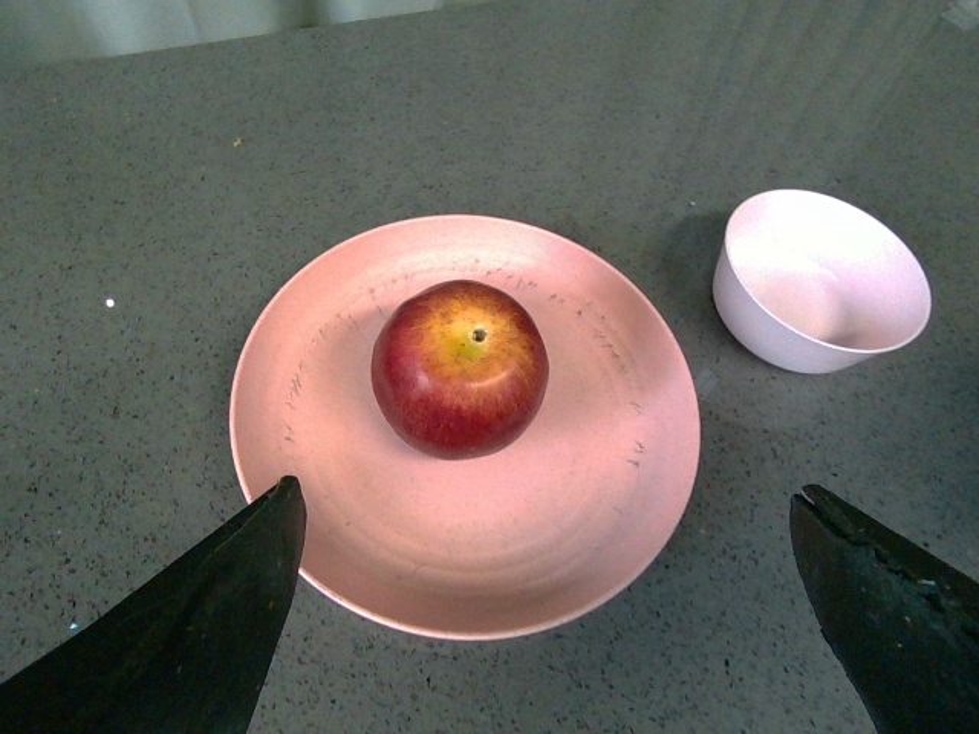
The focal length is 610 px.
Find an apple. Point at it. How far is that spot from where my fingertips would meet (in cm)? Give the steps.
Where the fingertips would meet: pixel (541, 504), depth ≈ 10.2 cm
Apple: pixel (461, 367), depth ≈ 24.3 cm
Ahead = object depth - fingertip depth = 24.3 - 10.2 = 14.1 cm
Right of the fingertips ≈ -2.0 cm
Down from the fingertips ≈ -2.5 cm
Total distance = √(ahead² + right² + down²) = √(14.1² + (-2.0)² + (-2.5)²) = 14.5 cm
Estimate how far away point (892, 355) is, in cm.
36.8
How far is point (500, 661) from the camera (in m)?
0.25
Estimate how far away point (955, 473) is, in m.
0.33
